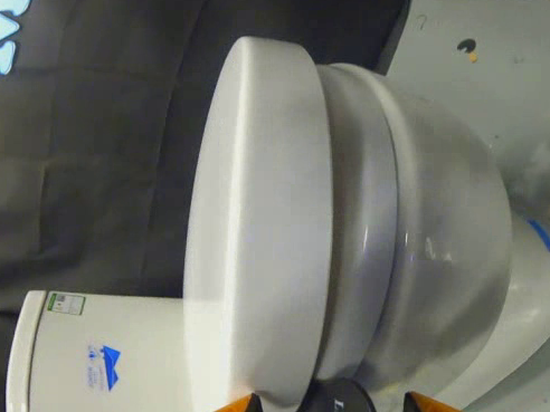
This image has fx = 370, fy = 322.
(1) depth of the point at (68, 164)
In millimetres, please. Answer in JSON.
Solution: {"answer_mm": 963}
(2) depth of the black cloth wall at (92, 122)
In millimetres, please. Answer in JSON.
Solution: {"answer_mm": 919}
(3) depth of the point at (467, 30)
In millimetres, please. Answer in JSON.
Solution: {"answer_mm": 685}
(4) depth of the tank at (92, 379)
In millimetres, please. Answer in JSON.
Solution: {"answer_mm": 381}
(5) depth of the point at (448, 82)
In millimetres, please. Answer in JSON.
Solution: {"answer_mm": 726}
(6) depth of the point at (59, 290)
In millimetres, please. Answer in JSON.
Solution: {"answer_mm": 1101}
